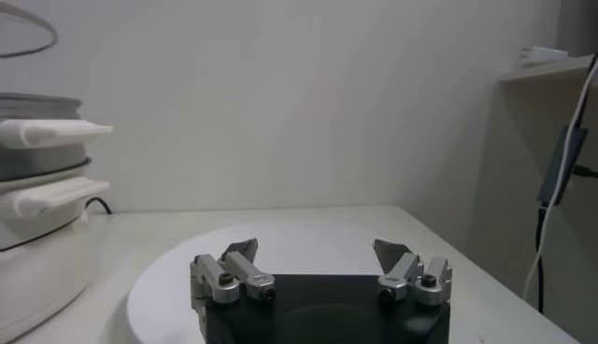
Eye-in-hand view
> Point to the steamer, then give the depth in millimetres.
<37, 159>, 277 mm
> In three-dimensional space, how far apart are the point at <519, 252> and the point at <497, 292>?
About 495 mm.
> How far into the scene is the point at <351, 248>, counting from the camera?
About 443 mm.
